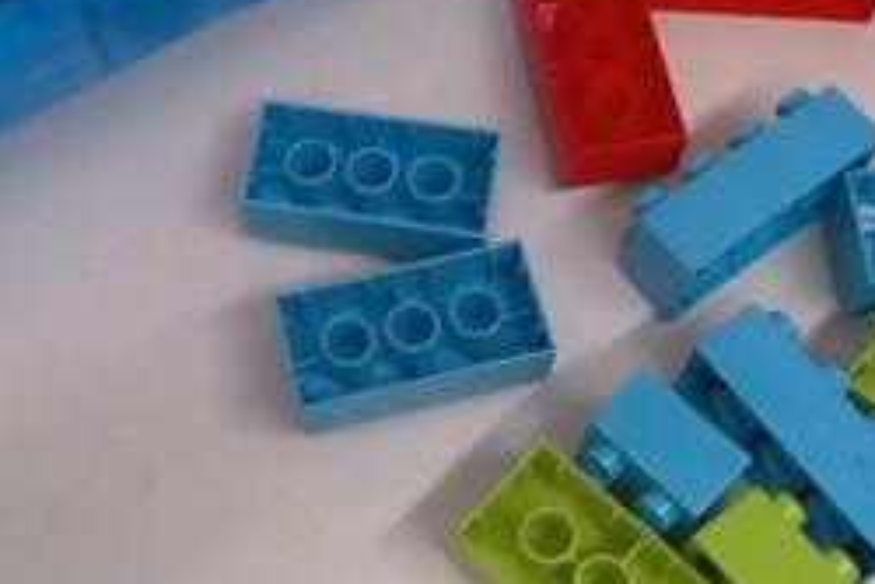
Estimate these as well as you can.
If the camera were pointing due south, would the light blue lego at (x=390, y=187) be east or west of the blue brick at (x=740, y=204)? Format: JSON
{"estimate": "east"}
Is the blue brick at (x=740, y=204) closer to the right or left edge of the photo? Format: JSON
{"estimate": "right"}
